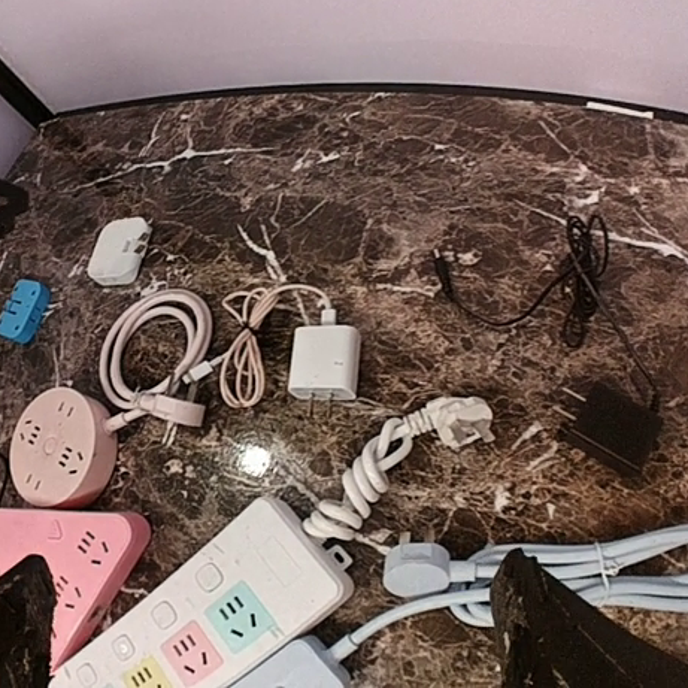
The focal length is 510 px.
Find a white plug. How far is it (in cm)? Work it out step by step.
Pixel: (326, 351)
Edges: (321, 399), (328, 309)
Size in pixels = √((328 - 321)² + (399 - 309)²) = 90 px
Physical size ≈ 6.1 cm
Depth = focal length · physical size / size in pixels = 510 · 6.1 / 90 = 34.6 cm
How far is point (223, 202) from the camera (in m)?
0.452
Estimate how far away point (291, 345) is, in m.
0.363
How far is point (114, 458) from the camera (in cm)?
37.6
